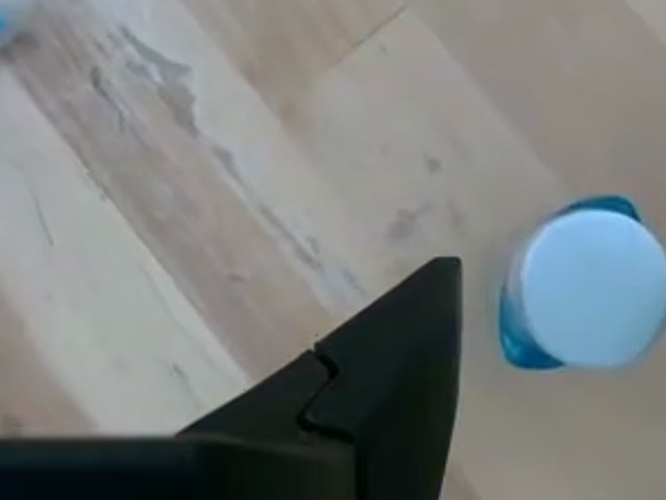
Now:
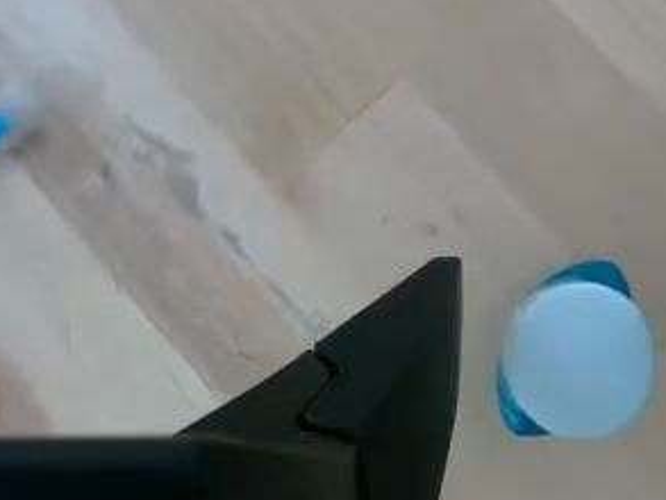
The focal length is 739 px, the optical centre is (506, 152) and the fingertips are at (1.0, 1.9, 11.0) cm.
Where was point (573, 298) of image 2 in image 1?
[584, 225]
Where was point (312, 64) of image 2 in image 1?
out of view
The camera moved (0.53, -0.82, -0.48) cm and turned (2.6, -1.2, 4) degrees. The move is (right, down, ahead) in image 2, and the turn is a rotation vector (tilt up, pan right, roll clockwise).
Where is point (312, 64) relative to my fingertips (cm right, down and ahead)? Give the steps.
In image 1: out of view, so can't triangulate
Estimated depth: about 20.9 cm
Right of the camera = (x - centre x) * depth / focal length = (312 - 506) * 20.9 / 739 = -5.5 cm
Down from the camera = (y - centre y) * depth / focal length = (64 - 152) * 20.9 / 739 = -2.5 cm
From the fingertips = (right, down, depth) - fingertips = (-5.5, -2.5, 20.9) - (1.0, 1.9, 11.0) = (-6.5, -4.4, 9.9) cm
Between the fingers? no
